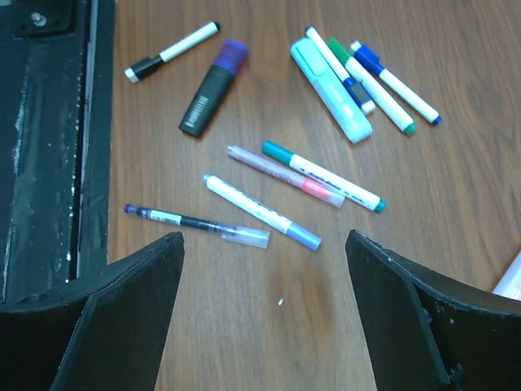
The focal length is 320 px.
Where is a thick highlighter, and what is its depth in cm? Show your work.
Location: (216, 85)
Edge pixels: (189, 133), (238, 43)
Span in pixels = √((238 - 189)² + (133 - 43)²) = 102 px
Real span ≈ 10.5 cm
Depth = focal length · real span / span in pixels = 320 · 10.5 / 102 = 32.9 cm
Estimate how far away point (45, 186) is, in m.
0.322
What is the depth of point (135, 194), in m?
0.314
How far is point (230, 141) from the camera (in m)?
0.315
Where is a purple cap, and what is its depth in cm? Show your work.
Location: (232, 54)
Edge pixels: (221, 50), (243, 61)
Span in pixels = √((243 - 221)² + (61 - 50)²) = 25 px
Real span ≈ 2.4 cm
Depth = focal length · real span / span in pixels = 320 · 2.4 / 25 = 30.7 cm
